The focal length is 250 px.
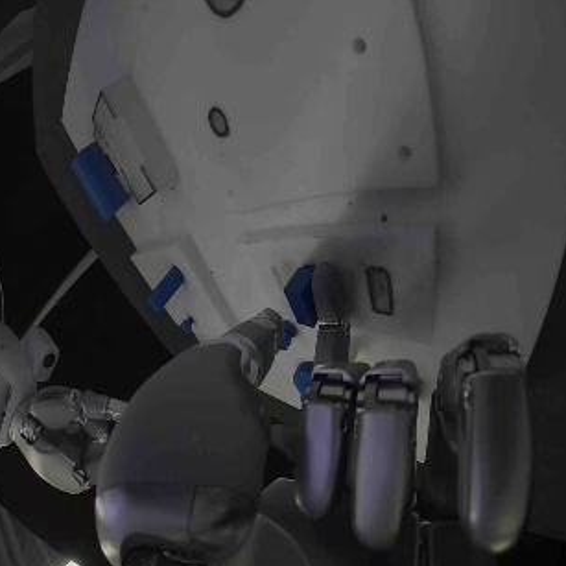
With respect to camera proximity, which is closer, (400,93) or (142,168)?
(400,93)

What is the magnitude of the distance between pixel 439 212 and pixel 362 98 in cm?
4.5

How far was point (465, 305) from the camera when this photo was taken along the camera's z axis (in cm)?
9.9

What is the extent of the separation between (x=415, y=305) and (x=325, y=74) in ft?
0.281

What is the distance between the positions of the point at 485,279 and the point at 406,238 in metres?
0.039

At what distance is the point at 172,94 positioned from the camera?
0.409 feet

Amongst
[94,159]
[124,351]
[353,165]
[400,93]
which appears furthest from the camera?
[124,351]

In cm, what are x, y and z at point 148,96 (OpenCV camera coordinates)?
(-8.5, -9.9, 13.6)

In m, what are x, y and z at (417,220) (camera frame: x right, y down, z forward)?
(0.055, -0.022, 0.095)

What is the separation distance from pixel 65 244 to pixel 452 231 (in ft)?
5.189

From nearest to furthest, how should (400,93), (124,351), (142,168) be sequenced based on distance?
(400,93)
(142,168)
(124,351)

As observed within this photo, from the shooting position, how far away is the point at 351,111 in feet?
0.261

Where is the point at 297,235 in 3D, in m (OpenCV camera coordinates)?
(0.007, -0.020, 0.131)

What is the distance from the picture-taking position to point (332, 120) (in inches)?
3.35

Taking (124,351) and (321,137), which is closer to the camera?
(321,137)

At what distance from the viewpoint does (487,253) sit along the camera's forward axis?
0.081 meters

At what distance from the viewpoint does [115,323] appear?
1.266 metres

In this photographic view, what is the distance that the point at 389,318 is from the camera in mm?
122

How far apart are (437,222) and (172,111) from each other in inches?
5.85

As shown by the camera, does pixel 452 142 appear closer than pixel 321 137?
Yes

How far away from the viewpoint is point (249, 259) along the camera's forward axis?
0.164 m

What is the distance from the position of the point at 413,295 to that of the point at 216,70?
0.389 feet

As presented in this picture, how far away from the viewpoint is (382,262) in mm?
106
